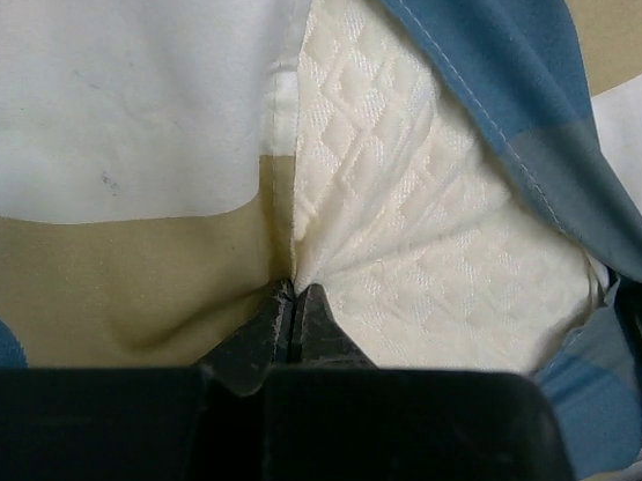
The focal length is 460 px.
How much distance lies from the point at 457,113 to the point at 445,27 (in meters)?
0.030

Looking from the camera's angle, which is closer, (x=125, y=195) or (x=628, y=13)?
(x=125, y=195)

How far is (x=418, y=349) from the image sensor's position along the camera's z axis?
7.05 inches

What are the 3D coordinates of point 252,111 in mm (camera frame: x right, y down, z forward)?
(-20, -39, 135)

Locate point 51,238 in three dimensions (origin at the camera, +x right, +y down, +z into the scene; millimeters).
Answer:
(-80, -1, 132)

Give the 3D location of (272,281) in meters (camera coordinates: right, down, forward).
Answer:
(-0.016, 0.014, 0.152)

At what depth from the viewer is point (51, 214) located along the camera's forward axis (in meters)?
0.131

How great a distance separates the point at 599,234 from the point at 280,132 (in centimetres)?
14.7

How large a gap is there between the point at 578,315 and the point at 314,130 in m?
0.153

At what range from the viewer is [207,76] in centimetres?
12.6

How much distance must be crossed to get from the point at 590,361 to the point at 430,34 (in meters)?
0.160

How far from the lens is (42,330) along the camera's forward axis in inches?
5.31

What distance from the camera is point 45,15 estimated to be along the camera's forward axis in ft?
0.382

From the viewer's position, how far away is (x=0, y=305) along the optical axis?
0.431 feet

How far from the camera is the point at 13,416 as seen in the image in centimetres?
3.2

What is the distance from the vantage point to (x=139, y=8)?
0.390 feet

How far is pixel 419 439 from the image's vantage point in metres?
0.031

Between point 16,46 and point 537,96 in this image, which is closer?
point 16,46

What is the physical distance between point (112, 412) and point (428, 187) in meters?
0.146

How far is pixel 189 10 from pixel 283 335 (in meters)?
0.089
